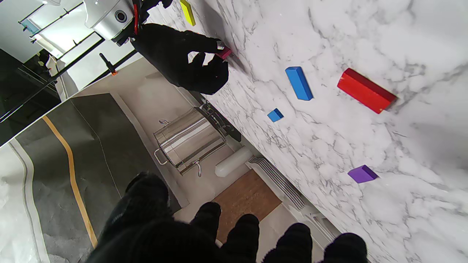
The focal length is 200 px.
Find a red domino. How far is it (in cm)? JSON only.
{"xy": [364, 90], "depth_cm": 16.3}
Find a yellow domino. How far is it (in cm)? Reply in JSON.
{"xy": [185, 11], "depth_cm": 35.2}
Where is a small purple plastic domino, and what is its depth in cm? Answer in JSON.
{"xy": [361, 174], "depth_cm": 25.8}
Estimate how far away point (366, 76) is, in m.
0.160
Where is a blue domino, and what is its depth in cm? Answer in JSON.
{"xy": [294, 72], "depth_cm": 22.4}
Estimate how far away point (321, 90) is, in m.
0.218
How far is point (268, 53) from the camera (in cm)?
24.9
